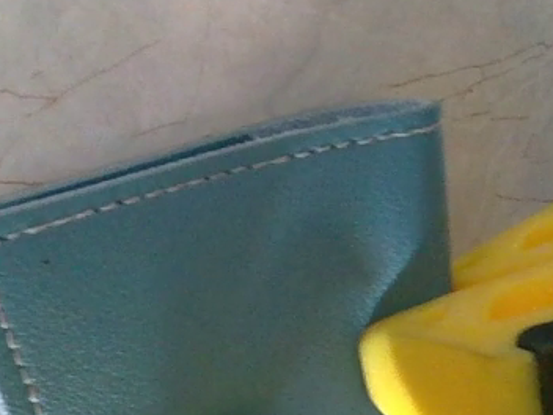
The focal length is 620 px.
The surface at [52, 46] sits 84mm from the camera.
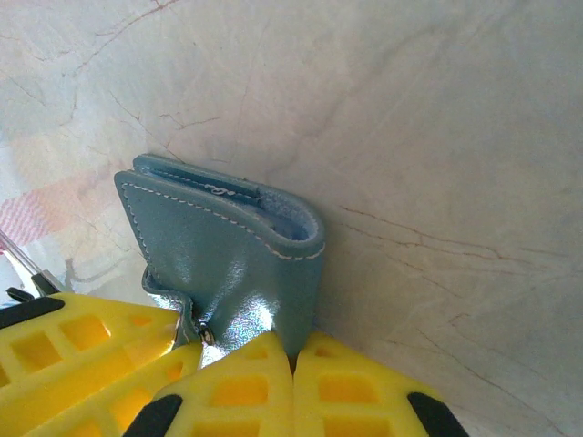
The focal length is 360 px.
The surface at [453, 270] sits 65mm from the camera.
